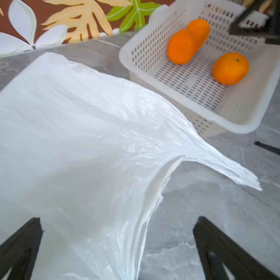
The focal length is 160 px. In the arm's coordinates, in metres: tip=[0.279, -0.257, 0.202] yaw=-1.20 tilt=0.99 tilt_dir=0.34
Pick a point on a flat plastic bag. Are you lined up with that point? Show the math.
Flat plastic bag: pixel (52, 145)
Spot straight below the gripper: (111, 230)
Offset right in the picture: about -0.099 m
Offset up in the picture: about 0.113 m
Picture right, in the arm's axes = (cos(yaw), sin(yaw)) = (cos(-1.20), sin(-1.20)) = (0.362, -0.932)
Picture up, in the arm's axes = (-sin(yaw), cos(yaw)) = (0.932, 0.362)
Move = offset right * picture right + offset up * picture up = -0.099 * (0.362, -0.932) + 0.113 * (0.932, 0.362) = (0.069, 0.133) m
Target = tip + move = (0.279, -0.257) + (0.069, 0.133) = (0.348, -0.124) m
Distance to move = sqrt(0.069^2 + 0.133^2) = 0.150 m
Lined up (within 0.02 m)? 0.150 >= 0.02, so no
